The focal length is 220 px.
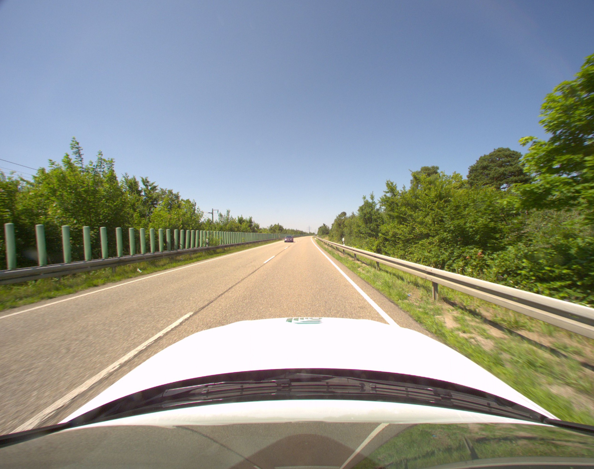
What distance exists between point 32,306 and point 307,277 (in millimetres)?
6878

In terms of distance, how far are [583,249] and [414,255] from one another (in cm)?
630

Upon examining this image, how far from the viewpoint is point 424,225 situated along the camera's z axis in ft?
39.0

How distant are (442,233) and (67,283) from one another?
45.4ft

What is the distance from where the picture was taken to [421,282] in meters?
6.65

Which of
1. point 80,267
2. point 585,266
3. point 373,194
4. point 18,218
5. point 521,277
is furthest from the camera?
point 373,194

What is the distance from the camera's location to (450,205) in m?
9.05

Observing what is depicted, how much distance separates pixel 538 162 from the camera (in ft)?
17.0

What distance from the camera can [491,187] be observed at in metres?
10.9

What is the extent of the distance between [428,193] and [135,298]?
42.5 feet

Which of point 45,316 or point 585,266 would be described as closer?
point 45,316

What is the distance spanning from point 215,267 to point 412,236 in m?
10.9

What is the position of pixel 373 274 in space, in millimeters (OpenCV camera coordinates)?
(2630, 1469, 8101)

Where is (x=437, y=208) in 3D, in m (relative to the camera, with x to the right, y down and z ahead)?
(6.46, -1.14, 10.53)

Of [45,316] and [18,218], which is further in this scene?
[18,218]

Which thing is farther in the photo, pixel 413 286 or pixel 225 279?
pixel 225 279

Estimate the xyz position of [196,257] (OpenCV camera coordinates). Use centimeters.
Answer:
(-705, 158, 1491)

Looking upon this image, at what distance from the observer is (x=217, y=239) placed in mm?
19631

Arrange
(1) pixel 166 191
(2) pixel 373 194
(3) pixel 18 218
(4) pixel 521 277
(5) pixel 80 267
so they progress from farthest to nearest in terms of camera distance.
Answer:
(1) pixel 166 191, (2) pixel 373 194, (3) pixel 18 218, (5) pixel 80 267, (4) pixel 521 277

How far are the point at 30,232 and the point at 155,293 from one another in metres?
7.01

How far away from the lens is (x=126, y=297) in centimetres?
568

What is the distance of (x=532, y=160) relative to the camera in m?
5.29

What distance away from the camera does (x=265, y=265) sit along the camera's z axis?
1120 centimetres
